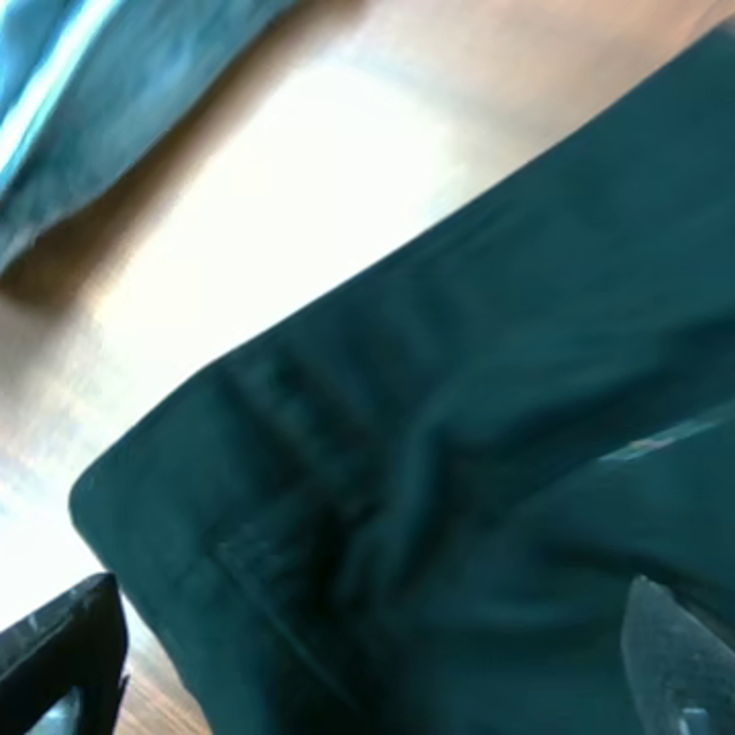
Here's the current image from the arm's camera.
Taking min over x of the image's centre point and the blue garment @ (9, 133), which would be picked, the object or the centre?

The object

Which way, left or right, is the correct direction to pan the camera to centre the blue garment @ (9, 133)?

Left

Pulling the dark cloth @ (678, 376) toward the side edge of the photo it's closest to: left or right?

Right

